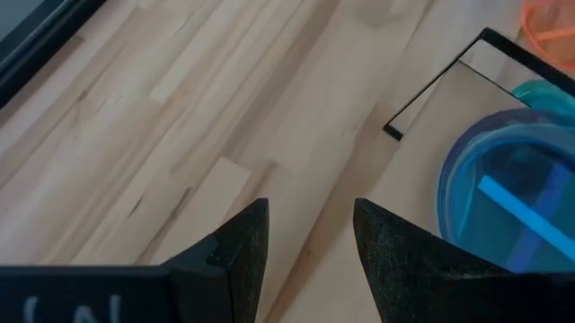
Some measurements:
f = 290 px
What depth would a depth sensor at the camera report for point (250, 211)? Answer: around 0.094 metres
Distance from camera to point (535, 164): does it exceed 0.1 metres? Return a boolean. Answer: true
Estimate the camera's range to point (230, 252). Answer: around 0.066 metres
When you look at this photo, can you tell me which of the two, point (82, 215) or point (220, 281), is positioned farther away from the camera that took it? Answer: point (82, 215)
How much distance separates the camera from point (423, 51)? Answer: around 0.412 metres
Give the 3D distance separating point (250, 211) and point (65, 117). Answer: around 0.364 metres
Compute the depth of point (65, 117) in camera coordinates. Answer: around 0.344 metres
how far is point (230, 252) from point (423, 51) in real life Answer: around 0.441 metres
